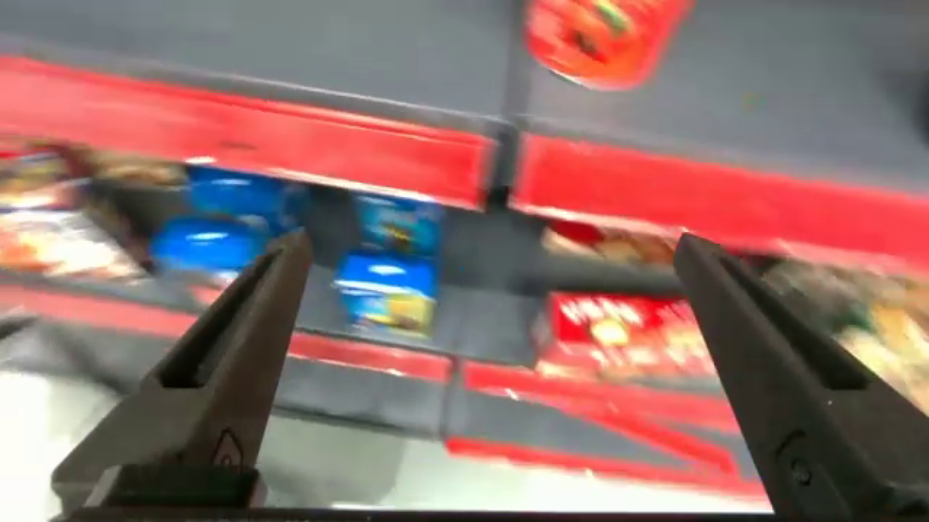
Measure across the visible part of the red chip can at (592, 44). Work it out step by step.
True span ≈ 7.4 cm
Opposite edges: (529, 44), (665, 44)
Span in pixels = 665 − 529 = 136 px
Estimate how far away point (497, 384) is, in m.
0.65
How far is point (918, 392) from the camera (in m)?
0.57
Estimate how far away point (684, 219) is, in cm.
27.7
